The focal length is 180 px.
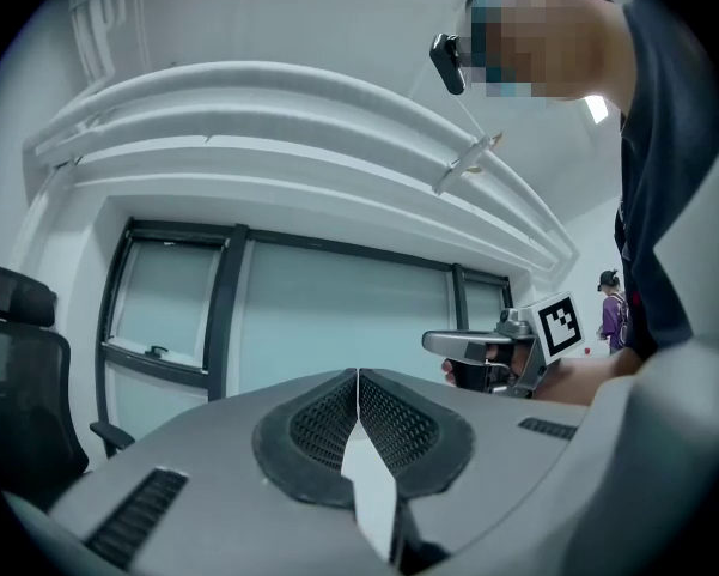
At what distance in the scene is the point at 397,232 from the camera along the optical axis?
3.589 feet

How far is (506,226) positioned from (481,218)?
42.1 centimetres

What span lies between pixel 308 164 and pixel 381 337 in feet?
3.822

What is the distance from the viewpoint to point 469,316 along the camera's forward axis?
156.0 centimetres

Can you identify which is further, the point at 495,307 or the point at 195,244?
the point at 495,307

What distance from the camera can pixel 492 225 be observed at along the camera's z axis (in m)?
1.304

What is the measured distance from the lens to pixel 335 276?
121.7 cm

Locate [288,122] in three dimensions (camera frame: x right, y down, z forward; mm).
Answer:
(-306, -716, 580)

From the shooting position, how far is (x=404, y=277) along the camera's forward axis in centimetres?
140.9

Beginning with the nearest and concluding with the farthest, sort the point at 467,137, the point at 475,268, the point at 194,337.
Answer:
the point at 467,137, the point at 194,337, the point at 475,268

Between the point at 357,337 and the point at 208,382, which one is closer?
the point at 208,382

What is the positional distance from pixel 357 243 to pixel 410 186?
52.1 centimetres

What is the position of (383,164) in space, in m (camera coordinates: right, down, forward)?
(0.125, -0.635, 0.813)

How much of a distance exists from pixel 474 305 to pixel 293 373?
1683mm

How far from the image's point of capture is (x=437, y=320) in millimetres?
1427

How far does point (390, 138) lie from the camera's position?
70.2cm

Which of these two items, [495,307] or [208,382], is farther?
[495,307]

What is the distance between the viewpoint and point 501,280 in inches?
69.97

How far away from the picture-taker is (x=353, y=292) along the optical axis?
48.57 inches

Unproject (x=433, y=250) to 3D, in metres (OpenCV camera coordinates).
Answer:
(0.570, -0.282, 1.313)

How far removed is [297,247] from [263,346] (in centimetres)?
67.1

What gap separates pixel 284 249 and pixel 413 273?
1.006 metres

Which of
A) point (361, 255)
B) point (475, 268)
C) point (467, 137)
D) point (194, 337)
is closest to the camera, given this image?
point (467, 137)
